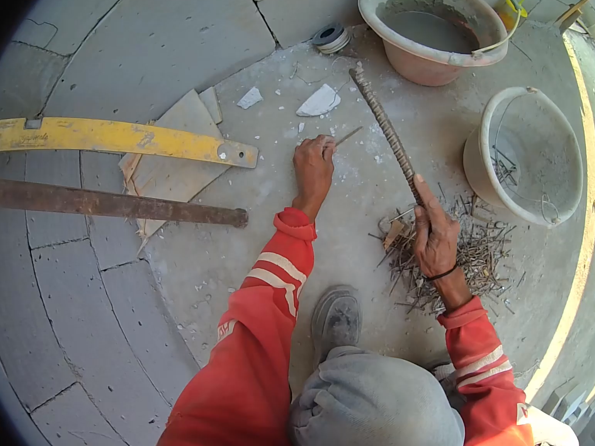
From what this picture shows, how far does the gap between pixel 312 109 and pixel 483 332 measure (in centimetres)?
53.5

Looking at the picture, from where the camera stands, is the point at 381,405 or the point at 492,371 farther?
the point at 492,371

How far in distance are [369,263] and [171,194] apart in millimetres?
534

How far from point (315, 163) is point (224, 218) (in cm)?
22.4

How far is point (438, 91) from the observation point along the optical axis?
43.1cm

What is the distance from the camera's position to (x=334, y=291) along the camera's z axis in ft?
1.59

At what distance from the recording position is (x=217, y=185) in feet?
1.86

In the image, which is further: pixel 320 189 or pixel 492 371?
pixel 320 189

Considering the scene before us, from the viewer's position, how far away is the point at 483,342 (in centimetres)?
24.2

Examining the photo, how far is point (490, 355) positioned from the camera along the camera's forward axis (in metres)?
0.22

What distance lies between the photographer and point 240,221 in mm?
529

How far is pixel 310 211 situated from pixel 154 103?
509 mm

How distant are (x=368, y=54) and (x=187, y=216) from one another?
1.811 ft

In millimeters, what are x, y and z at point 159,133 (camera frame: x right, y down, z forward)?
(-246, -157, 346)

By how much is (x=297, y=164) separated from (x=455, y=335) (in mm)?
410

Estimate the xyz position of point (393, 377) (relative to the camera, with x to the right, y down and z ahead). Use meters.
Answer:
(0.063, 0.107, 0.127)

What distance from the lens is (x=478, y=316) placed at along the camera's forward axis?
0.872 feet

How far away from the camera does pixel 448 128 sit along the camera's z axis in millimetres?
435

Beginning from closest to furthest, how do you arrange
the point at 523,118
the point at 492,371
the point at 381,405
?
the point at 381,405 < the point at 492,371 < the point at 523,118

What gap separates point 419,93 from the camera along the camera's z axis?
44.2cm

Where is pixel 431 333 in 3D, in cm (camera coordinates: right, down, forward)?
(32.9, 27.7, 47.8)

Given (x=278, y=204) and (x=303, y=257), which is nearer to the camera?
(x=303, y=257)

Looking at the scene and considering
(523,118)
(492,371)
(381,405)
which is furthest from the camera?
(523,118)
